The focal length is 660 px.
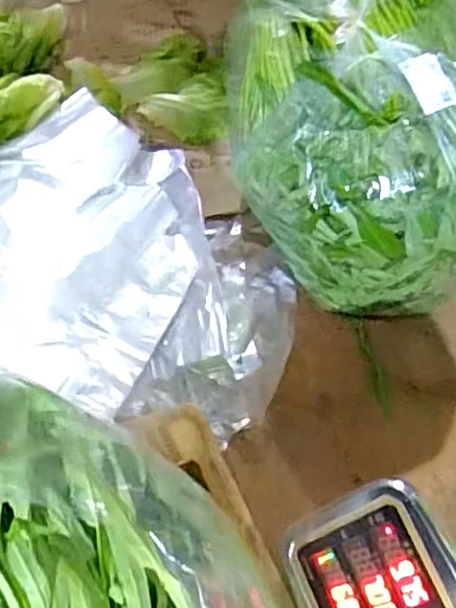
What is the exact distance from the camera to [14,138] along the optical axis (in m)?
1.158

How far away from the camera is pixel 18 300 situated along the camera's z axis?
103.4cm

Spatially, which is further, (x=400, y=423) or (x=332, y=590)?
(x=400, y=423)

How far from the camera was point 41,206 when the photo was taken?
1.093 m

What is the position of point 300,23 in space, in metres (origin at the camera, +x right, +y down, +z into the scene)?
(0.096, -0.369, 0.862)

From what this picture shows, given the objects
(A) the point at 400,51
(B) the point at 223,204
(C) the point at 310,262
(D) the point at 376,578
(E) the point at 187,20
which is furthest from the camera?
(E) the point at 187,20

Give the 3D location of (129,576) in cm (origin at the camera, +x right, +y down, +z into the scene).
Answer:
(-7.0, 19.4, 47.6)

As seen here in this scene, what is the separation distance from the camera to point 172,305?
1.038 m

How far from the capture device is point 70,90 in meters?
1.203

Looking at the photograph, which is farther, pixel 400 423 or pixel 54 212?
pixel 54 212

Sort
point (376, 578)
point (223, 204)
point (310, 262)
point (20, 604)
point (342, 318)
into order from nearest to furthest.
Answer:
point (20, 604), point (376, 578), point (310, 262), point (342, 318), point (223, 204)

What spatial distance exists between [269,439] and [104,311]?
32.0 centimetres

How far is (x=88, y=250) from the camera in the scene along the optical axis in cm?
105.9

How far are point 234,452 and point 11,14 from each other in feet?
2.993

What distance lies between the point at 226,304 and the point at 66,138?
422 mm

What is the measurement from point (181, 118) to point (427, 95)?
52.4 centimetres

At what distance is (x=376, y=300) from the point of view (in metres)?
0.935

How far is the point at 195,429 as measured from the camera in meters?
0.729

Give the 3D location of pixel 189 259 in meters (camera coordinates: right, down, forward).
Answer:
(-0.062, -0.072, 1.072)

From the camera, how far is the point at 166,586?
0.494 metres

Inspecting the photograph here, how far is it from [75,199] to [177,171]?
0.580 feet

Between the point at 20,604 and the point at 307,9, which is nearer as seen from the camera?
the point at 20,604

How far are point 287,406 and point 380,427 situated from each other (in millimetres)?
140
